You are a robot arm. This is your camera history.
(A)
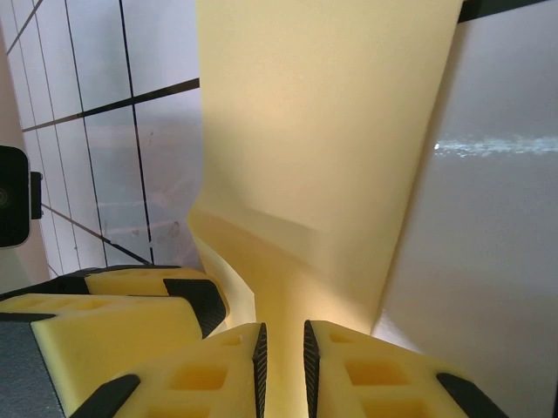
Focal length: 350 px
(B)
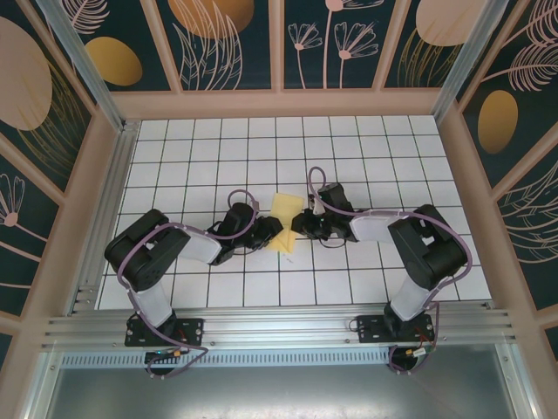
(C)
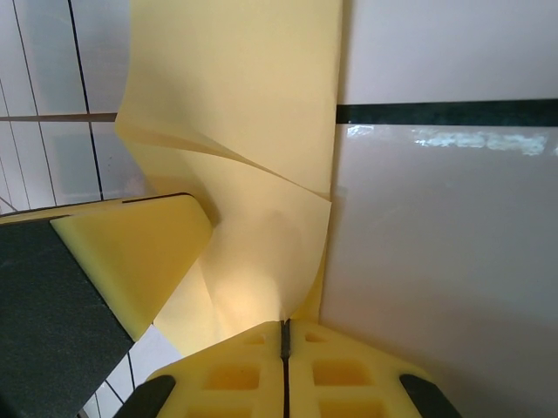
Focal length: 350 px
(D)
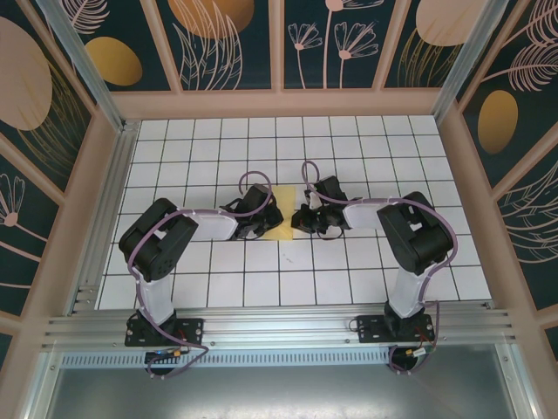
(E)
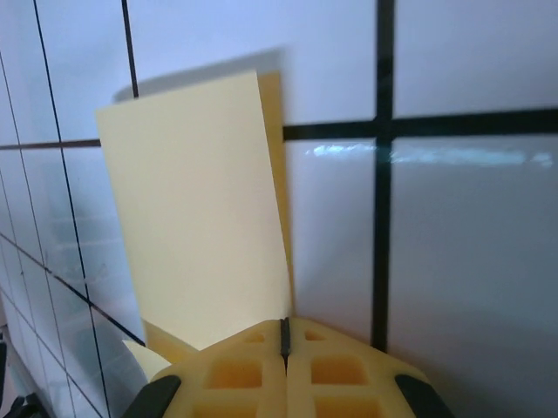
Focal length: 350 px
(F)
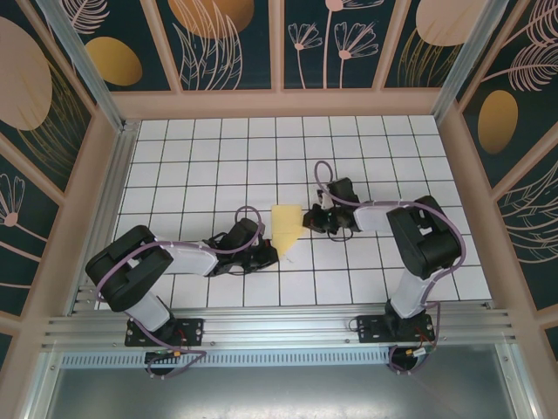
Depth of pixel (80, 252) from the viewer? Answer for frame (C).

0.076 m

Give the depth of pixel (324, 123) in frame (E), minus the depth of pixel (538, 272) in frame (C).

0.021 m

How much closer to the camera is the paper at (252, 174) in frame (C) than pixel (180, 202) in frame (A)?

0.078 m

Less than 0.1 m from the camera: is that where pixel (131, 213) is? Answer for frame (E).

Nope

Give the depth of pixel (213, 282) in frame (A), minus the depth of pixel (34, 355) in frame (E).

-0.286 m

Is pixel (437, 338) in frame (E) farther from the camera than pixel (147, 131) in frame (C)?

Nope

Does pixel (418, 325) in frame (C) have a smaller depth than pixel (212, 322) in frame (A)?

Yep

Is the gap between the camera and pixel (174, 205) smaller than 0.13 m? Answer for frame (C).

Yep

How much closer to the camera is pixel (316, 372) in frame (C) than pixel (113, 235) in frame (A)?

0.197 m

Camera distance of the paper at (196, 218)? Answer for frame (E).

0.115 m

